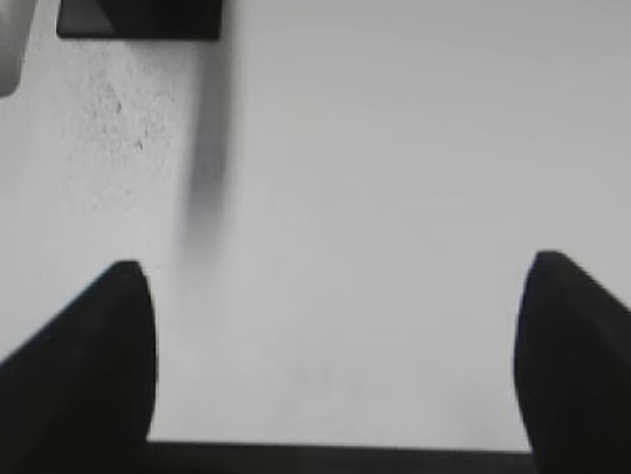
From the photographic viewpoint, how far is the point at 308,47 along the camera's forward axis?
38.3cm

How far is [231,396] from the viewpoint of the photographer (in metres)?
0.35

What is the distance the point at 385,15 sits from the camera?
0.38 metres

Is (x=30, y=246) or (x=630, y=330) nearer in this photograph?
(x=630, y=330)

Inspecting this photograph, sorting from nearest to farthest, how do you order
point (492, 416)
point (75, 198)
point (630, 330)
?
point (630, 330)
point (492, 416)
point (75, 198)

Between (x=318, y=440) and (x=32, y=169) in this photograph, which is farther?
(x=32, y=169)

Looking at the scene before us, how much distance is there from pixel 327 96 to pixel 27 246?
0.489 feet

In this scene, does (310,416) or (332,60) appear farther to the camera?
(332,60)

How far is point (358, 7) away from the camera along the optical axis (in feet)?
1.27

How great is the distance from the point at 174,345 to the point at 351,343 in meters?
0.07

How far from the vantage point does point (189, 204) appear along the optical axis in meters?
0.37

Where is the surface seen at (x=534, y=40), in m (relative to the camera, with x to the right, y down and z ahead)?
(0.104, -0.093, 0.377)

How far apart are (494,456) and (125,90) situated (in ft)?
0.76

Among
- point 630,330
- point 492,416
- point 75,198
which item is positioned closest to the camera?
point 630,330

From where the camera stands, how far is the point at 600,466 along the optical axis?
94 millimetres

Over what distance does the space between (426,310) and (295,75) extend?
12.5 cm

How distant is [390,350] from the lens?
1.143 ft

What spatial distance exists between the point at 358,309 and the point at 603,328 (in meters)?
0.26

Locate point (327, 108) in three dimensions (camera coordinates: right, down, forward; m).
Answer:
(0.005, -0.060, 0.375)

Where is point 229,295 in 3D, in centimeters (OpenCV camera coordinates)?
(-3.7, 2.5, 35.8)

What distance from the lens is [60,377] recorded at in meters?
0.09

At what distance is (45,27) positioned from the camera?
0.39m

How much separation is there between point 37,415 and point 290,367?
0.883 ft
